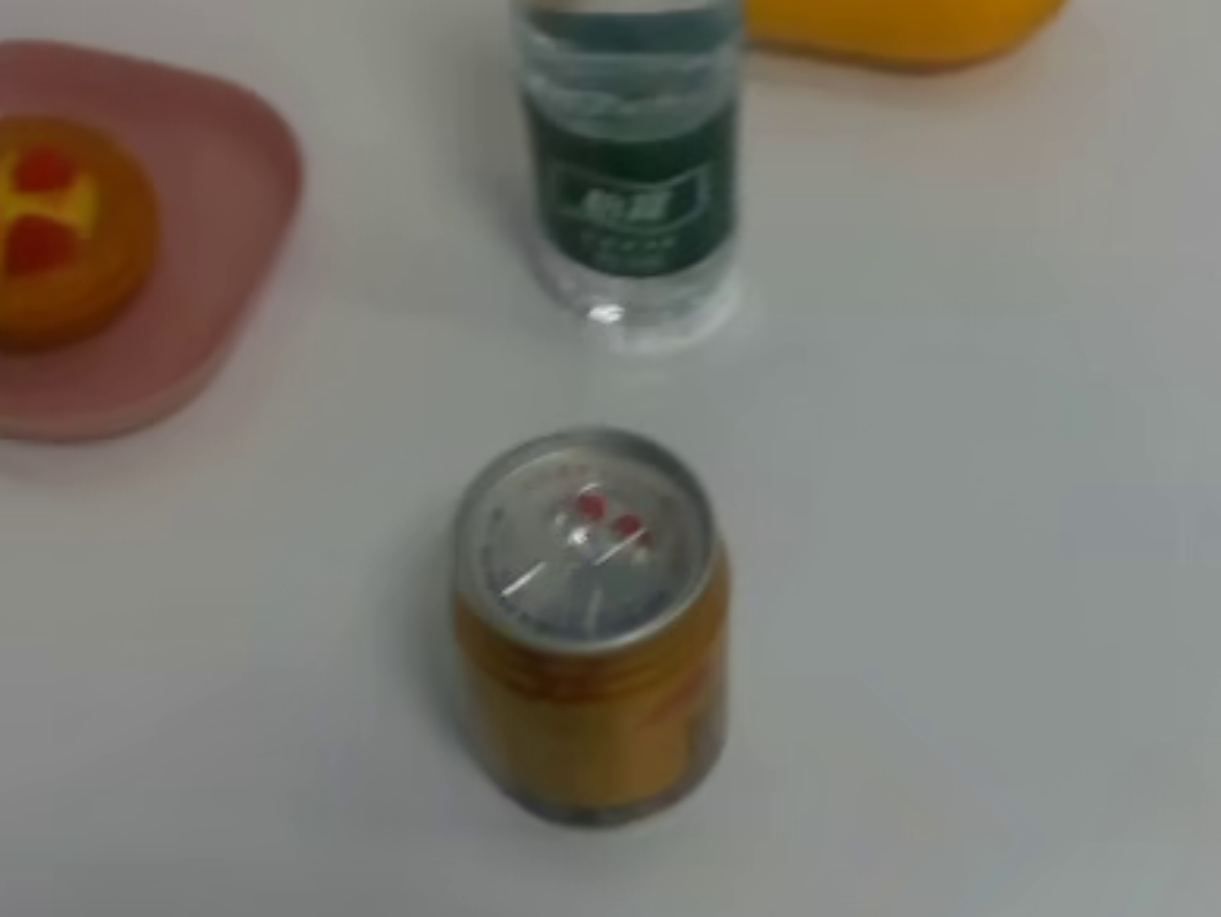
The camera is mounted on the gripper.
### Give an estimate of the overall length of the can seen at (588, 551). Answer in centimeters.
About 9.9 cm.

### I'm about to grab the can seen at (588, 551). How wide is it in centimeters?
About 6.1 cm.

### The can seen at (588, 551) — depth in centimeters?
About 42.6 cm.

